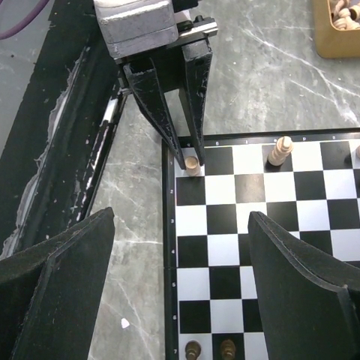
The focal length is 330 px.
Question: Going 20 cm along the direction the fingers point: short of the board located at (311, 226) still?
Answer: No

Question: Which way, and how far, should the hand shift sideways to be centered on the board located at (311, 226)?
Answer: Right: 12.9 cm

